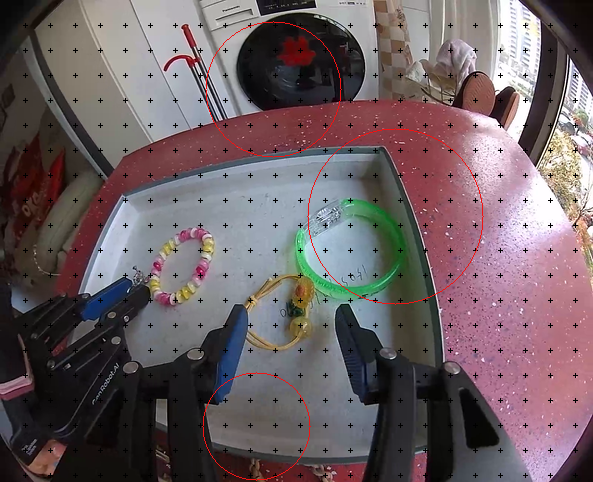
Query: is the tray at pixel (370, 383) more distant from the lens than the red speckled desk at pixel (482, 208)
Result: No
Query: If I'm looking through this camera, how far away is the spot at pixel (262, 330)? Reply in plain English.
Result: I'd say 14.0 centimetres.
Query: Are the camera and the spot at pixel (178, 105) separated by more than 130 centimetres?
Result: No
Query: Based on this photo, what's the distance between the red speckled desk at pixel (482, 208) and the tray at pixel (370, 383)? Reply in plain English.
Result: Roughly 19.9 centimetres.
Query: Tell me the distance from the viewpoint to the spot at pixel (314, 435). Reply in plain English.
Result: It's about 10.2 centimetres away.
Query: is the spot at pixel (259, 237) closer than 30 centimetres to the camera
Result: Yes
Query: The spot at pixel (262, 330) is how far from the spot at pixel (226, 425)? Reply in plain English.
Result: About 7.1 centimetres, straight-line.
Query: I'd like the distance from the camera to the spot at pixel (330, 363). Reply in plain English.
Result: 12.3 centimetres or so.
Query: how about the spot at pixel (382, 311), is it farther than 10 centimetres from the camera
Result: Yes
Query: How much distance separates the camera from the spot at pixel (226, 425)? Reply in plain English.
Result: Approximately 11.2 centimetres.
